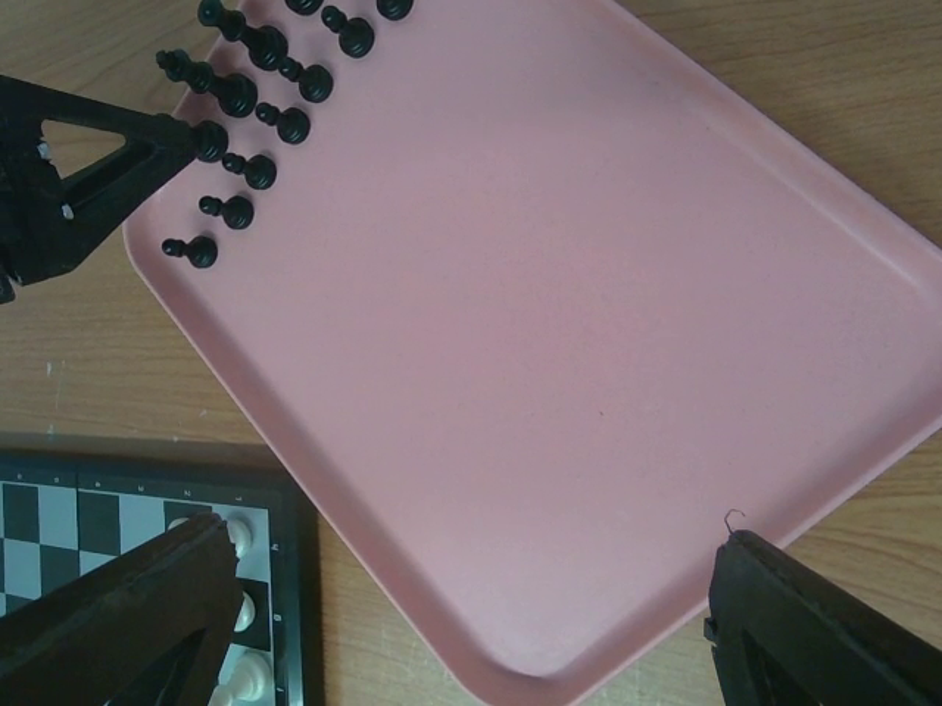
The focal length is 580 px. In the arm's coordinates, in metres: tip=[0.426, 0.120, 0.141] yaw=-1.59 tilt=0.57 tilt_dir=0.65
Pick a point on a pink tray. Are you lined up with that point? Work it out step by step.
Pink tray: pixel (551, 312)
Spot straight below the gripper: (608, 441)
Offset right in the image ≈ -0.021 m
Offset up in the image ≈ 0.047 m
Image right, in the arm's axes = (cos(yaw), sin(yaw)) = (cos(-1.59), sin(-1.59)) = (-0.019, -1.000)
Image up, in the arm's axes = (-sin(yaw), cos(yaw)) = (1.000, -0.019)
Move = offset right × image right + offset up × image up = -0.021 × (-0.019, -1.000) + 0.047 × (1.000, -0.019) = (0.047, 0.020) m
Goal = tip + move = (0.426, 0.120) + (0.047, 0.020) = (0.473, 0.140) m
Length of the move = √(0.047² + 0.020²) = 0.051 m
Lined up (within 0.02 m)? 0.051 ≥ 0.02, so no
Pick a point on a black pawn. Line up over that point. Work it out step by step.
Black pawn: pixel (200, 250)
Spot straight below the gripper: (608, 441)
Offset right in the image ≈ -0.190 m
Offset up in the image ≈ 0.079 m
Image right, in the arm's axes = (cos(yaw), sin(yaw)) = (cos(-1.59), sin(-1.59)) = (-0.019, -1.000)
Image up, in the arm's axes = (-sin(yaw), cos(yaw)) = (1.000, -0.019)
Move = offset right × image right + offset up × image up = -0.190 × (-0.019, -1.000) + 0.079 × (1.000, -0.019) = (0.083, 0.188) m
Goal = tip + move = (0.426, 0.120) + (0.083, 0.188) = (0.509, 0.308) m
Length of the move = √(0.083² + 0.188²) = 0.206 m
Lined up already (within 0.02 m)? 0.206 ≥ 0.02, so no
